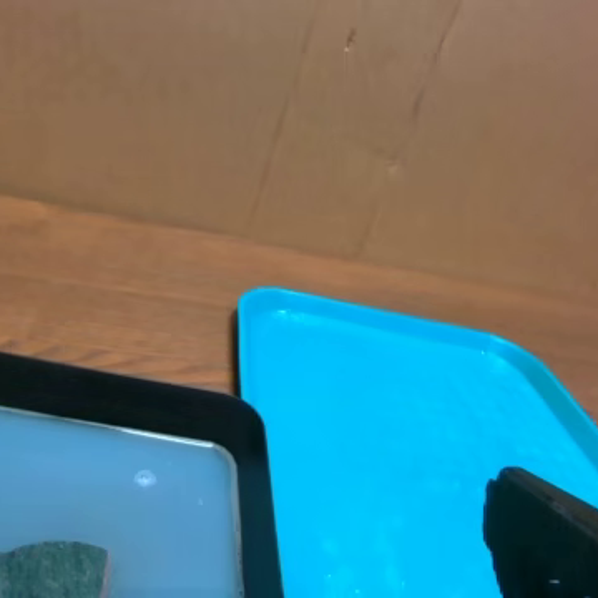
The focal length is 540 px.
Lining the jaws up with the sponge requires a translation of 7.2 cm left and 12.3 cm down.
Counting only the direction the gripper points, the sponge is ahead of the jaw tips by 7.7 cm.
